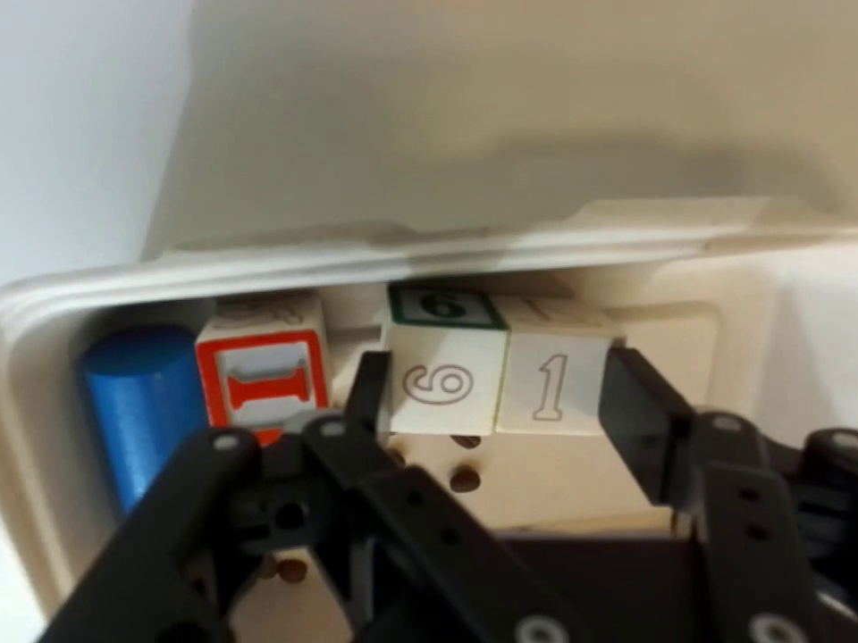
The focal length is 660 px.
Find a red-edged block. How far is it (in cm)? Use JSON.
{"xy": [264, 360], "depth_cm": 15.5}
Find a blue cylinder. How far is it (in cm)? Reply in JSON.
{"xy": [140, 367], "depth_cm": 16.2}
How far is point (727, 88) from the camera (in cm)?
17.3
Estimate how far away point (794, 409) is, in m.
0.187
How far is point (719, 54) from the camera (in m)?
0.169
